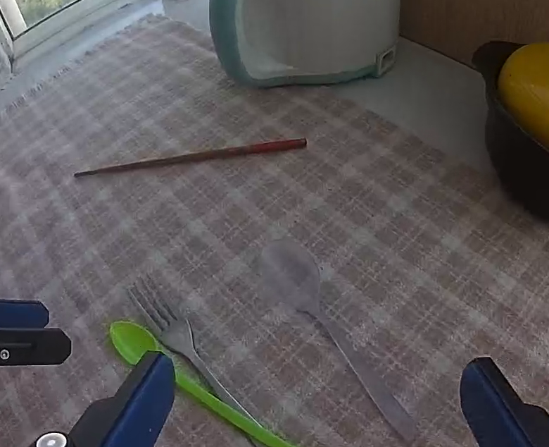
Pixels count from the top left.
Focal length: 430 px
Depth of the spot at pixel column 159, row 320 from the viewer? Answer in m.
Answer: That's 0.29 m.
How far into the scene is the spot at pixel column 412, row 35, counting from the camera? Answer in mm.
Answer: Approximately 452 mm.
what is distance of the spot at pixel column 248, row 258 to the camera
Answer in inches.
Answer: Approximately 12 in.
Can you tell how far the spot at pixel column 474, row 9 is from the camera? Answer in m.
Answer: Somewhere near 0.37 m.
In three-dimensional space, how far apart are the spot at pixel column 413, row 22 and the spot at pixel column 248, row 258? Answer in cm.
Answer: Approximately 34 cm.
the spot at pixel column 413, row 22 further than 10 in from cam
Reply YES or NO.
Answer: YES
